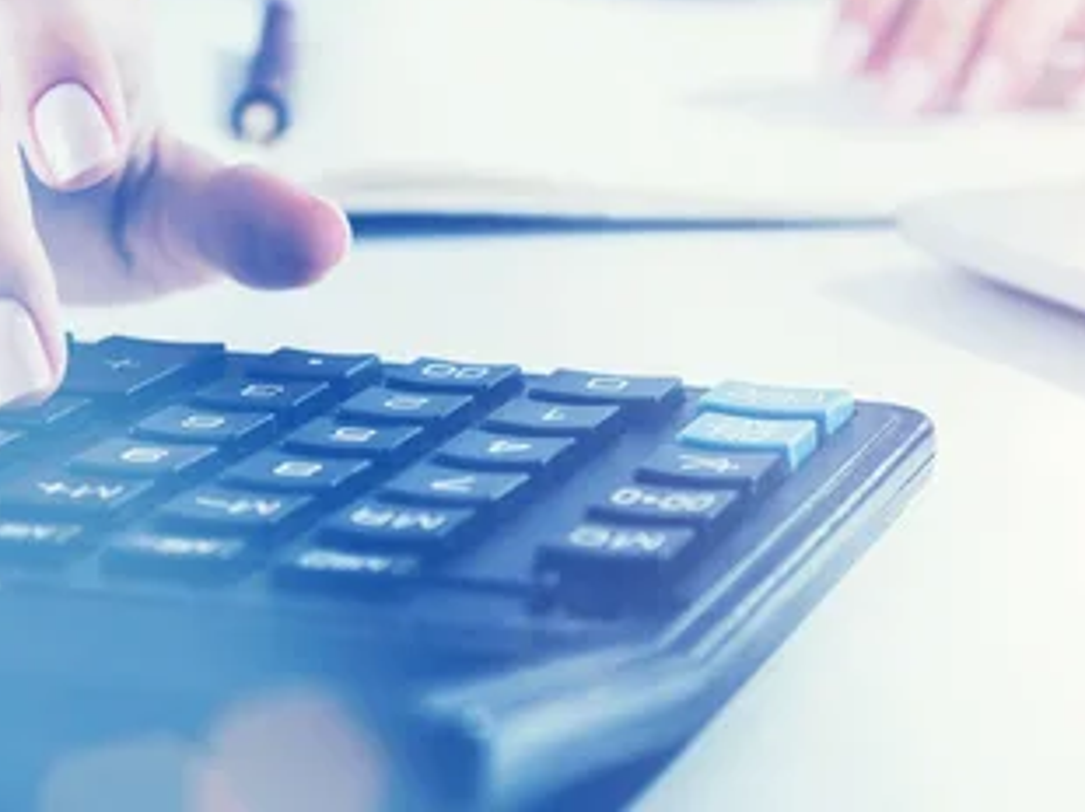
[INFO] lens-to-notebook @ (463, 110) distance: 77 cm
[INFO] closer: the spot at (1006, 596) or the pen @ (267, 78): The spot at (1006, 596)
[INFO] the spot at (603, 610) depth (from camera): 46 cm
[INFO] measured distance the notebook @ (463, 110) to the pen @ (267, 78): 5 cm
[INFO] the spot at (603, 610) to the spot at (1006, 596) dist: 8 cm
